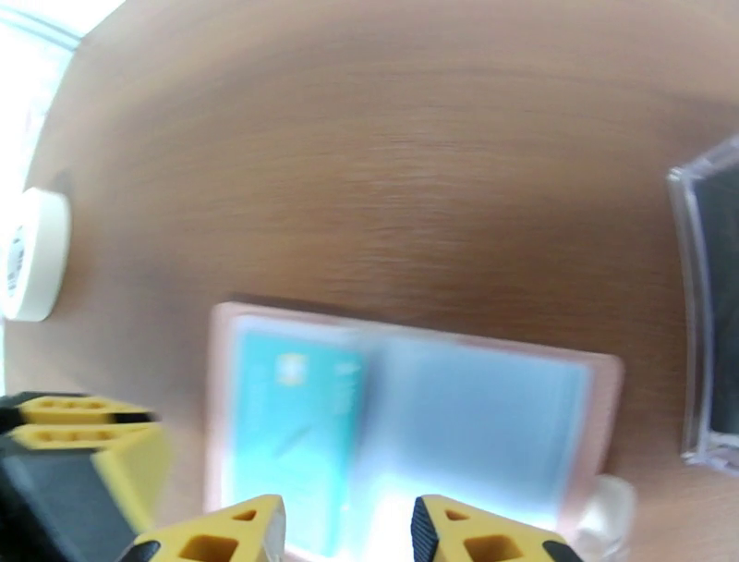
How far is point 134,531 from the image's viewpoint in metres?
0.100

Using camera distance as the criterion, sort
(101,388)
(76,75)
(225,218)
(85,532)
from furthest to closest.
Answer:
(76,75) → (101,388) → (225,218) → (85,532)

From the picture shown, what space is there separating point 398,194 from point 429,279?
3.4 cm

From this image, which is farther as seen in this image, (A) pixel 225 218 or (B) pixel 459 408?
(A) pixel 225 218

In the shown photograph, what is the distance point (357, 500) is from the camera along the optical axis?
5.30 inches

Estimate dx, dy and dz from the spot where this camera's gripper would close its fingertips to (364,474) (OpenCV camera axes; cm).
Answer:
(-0.2, 1.3, 4.4)

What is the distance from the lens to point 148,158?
0.656 ft

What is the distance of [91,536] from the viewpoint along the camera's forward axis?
88mm

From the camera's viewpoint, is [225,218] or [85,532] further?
[225,218]

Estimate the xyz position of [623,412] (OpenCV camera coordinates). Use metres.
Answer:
(0.089, 0.037, 0.107)

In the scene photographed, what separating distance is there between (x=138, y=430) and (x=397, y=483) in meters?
0.099

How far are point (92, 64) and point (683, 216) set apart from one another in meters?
0.508

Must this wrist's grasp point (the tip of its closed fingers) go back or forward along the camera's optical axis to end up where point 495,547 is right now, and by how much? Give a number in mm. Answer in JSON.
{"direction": "back", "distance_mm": 20}

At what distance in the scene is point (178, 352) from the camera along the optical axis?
7.00 inches

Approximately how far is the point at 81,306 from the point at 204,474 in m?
0.156

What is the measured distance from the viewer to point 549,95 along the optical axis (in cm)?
12.0

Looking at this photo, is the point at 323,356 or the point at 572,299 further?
the point at 323,356

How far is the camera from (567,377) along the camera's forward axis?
0.113m

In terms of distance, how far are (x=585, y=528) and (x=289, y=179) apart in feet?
0.606

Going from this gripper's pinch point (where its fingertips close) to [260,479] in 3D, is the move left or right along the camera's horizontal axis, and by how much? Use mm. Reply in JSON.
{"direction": "left", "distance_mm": 47}

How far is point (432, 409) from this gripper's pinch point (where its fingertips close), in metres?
0.046

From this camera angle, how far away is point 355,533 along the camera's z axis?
13.4 cm

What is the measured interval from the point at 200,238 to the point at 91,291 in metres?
0.115

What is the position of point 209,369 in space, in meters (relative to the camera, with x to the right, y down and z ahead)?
(-0.072, 0.029, 0.169)

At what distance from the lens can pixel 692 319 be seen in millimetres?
98

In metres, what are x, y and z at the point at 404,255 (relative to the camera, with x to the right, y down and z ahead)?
(0.014, -0.018, 0.139)

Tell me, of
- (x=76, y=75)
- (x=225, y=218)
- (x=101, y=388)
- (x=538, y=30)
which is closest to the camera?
(x=538, y=30)
